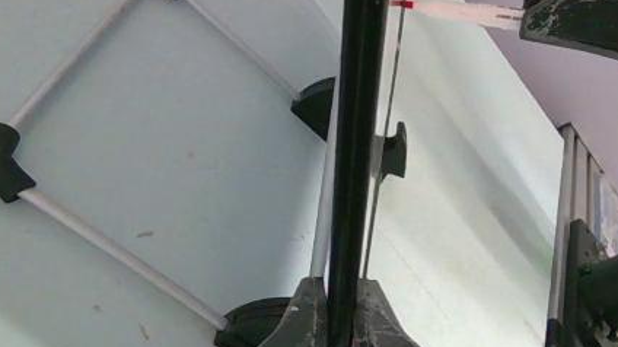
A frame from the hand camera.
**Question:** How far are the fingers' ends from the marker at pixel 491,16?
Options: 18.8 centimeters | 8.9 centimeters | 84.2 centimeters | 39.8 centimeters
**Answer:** 18.8 centimeters

